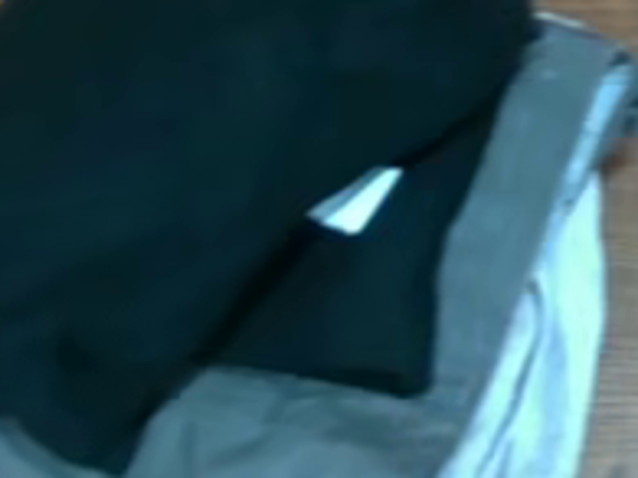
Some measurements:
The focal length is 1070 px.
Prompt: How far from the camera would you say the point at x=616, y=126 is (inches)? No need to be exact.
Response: ~16 in

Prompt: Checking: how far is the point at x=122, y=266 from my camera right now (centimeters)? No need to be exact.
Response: ~35 cm

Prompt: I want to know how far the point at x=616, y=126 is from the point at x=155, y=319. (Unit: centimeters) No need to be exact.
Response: ~19 cm

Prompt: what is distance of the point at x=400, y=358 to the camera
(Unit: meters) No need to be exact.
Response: ~0.35 m

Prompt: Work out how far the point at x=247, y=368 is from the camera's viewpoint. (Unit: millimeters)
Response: ~387 mm

